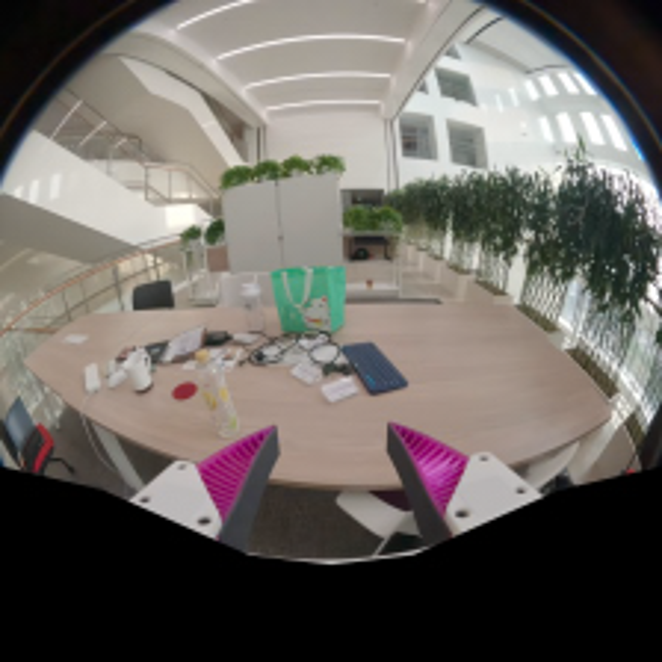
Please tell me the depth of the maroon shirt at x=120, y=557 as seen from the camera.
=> no maroon shirt in this image
